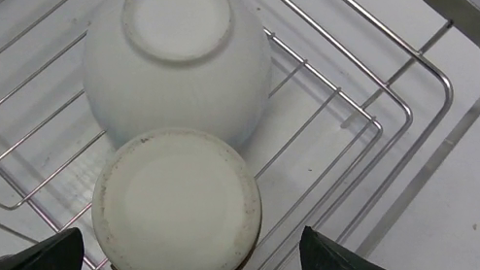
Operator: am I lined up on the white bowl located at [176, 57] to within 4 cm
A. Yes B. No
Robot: A
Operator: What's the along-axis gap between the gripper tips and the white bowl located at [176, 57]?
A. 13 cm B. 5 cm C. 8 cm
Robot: C
